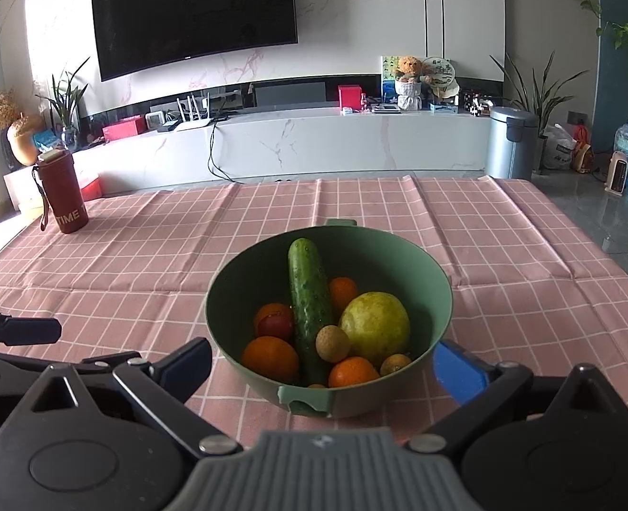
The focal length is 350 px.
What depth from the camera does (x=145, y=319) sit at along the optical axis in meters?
0.372

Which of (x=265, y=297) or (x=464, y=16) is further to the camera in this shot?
(x=464, y=16)

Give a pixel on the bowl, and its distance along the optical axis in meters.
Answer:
(424, 270), 0.302 meters

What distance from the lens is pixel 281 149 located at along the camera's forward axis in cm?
175.7

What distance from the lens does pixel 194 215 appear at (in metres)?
0.590

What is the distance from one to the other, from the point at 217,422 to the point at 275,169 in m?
1.663

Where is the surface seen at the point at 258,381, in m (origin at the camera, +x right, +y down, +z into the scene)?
(-0.034, 0.077, 0.208)

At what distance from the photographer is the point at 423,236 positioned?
474 millimetres

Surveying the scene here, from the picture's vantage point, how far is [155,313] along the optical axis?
37.8 cm

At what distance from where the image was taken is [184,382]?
0.106 m

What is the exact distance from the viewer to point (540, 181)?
5.316 ft

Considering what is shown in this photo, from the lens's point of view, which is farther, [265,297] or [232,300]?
[265,297]

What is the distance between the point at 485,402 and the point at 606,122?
8.952 feet

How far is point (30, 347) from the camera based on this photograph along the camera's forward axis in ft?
1.085

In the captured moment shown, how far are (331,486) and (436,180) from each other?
66.1 cm

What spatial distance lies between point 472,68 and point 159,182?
1.890 m

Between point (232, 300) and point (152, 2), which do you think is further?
point (152, 2)

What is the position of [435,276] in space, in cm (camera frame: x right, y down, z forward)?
(10.1, 1.7, 28.6)
